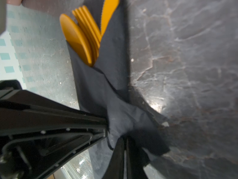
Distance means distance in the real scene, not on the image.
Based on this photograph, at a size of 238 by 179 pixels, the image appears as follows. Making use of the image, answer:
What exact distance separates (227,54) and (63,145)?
130mm

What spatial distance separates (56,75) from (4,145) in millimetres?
144

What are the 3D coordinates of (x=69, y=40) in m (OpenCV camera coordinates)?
(-0.048, -0.045, 0.103)

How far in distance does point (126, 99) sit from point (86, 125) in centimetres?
3.8

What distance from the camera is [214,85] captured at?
0.045m

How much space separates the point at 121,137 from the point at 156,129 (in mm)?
34

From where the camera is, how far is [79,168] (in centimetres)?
24.0

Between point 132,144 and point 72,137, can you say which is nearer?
point 132,144

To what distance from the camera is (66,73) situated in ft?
0.526

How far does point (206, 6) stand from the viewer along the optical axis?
0.040 m

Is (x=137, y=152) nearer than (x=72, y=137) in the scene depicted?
Yes

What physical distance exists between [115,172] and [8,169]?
0.248ft

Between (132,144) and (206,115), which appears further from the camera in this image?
(132,144)

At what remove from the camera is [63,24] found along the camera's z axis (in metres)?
0.097

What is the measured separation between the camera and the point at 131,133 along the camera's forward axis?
0.282 feet

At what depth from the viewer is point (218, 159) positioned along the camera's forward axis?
5.2 centimetres

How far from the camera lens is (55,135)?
79mm

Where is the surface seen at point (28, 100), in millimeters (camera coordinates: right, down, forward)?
(-72, 8, 87)

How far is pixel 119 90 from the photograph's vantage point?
8.3 centimetres

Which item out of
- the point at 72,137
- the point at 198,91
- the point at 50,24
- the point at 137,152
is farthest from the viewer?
the point at 50,24

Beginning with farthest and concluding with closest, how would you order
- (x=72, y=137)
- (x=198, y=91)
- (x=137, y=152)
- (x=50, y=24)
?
(x=50, y=24), (x=72, y=137), (x=137, y=152), (x=198, y=91)

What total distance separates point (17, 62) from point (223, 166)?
31.30 inches

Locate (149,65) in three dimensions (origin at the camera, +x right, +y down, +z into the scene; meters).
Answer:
(0.020, -0.014, 0.065)
